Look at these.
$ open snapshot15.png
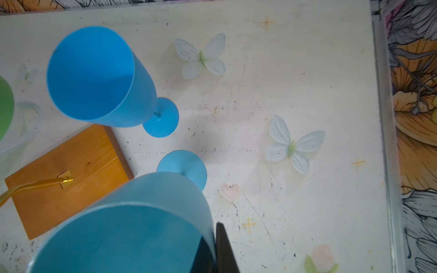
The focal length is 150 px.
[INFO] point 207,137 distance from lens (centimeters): 29.8
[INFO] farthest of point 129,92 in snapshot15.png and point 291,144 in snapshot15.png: point 291,144 in snapshot15.png
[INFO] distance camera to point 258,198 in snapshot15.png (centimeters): 28.8
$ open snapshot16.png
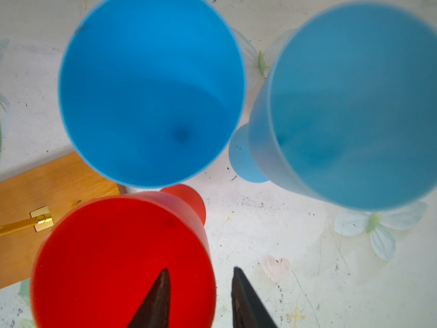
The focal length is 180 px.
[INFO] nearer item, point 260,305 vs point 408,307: point 260,305
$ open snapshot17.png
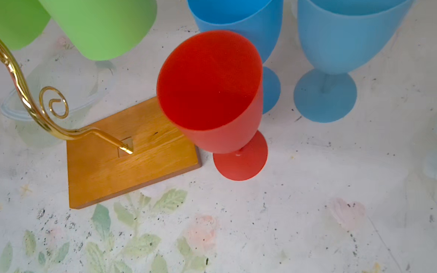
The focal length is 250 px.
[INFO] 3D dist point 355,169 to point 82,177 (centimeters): 37.9
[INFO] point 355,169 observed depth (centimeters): 30.4
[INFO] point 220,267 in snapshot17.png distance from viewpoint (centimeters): 29.9
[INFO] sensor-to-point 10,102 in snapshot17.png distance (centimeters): 50.1
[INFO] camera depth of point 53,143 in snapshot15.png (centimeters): 31.1
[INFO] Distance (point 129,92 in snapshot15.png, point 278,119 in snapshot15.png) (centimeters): 25.5
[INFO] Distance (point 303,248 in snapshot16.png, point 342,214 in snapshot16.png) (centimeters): 6.7
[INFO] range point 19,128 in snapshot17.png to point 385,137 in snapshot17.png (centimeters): 60.6
